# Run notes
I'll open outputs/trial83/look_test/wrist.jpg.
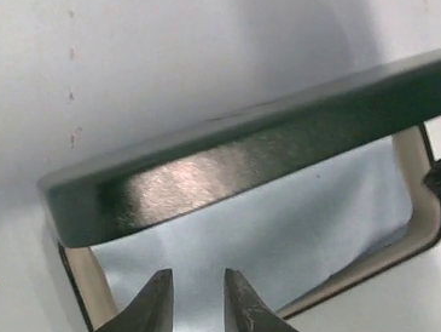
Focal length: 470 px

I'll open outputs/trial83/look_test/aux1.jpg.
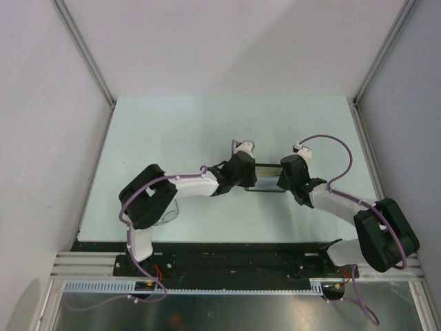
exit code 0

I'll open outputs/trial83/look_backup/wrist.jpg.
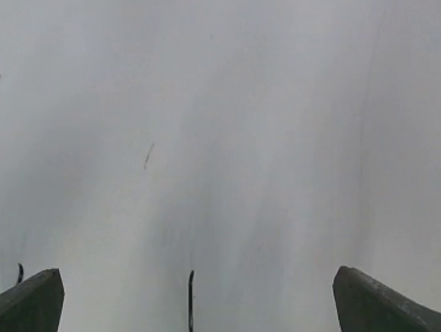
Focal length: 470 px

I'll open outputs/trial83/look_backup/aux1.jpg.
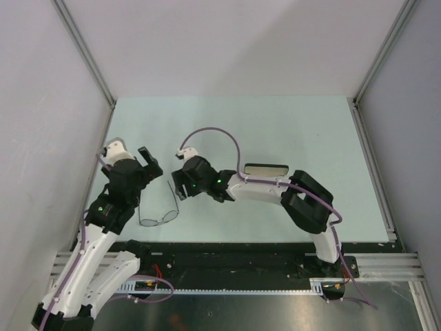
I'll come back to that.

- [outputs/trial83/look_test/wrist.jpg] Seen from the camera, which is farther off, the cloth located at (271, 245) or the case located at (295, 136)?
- the cloth
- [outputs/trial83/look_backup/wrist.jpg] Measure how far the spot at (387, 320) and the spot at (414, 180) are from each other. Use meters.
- 0.404 m
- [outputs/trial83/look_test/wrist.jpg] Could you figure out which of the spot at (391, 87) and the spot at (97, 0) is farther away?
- the spot at (97, 0)
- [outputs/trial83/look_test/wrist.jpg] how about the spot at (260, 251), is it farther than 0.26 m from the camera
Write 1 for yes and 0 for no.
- 0
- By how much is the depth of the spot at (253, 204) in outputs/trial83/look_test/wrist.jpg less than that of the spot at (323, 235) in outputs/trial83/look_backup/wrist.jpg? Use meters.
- 0.227 m
